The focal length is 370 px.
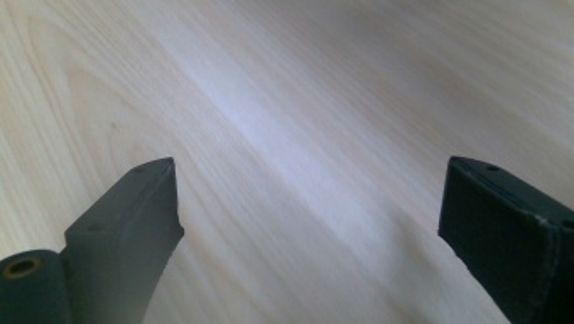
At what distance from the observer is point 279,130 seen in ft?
0.459

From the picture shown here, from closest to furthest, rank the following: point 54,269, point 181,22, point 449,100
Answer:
point 54,269 < point 449,100 < point 181,22

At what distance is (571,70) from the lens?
144mm

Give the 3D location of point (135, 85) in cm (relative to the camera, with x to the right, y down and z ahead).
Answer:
(-6.4, -3.2, 15.1)

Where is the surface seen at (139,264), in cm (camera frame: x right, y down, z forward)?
(-3.0, 2.1, 7.4)

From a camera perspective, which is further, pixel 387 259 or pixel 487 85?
pixel 487 85

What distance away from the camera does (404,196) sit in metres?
0.127

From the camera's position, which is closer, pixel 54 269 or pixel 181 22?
pixel 54 269

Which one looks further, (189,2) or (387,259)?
(189,2)

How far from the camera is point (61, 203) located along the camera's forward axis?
0.433 ft

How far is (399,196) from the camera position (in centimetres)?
12.8

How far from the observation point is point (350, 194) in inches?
5.06

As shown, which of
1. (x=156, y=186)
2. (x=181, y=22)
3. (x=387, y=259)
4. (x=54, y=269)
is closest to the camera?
(x=54, y=269)

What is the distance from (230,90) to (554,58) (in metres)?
0.130

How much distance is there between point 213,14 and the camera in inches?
6.50

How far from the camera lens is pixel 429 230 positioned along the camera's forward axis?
4.83 inches

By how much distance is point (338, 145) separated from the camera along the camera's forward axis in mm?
136

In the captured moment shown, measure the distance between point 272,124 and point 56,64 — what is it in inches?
4.02

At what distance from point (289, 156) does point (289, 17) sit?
2.65 inches

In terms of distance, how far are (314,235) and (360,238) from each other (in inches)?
0.59

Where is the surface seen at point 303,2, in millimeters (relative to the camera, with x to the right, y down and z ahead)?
(7, -72, 165)

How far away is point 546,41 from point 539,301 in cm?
12.6

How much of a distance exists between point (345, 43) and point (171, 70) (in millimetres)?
75
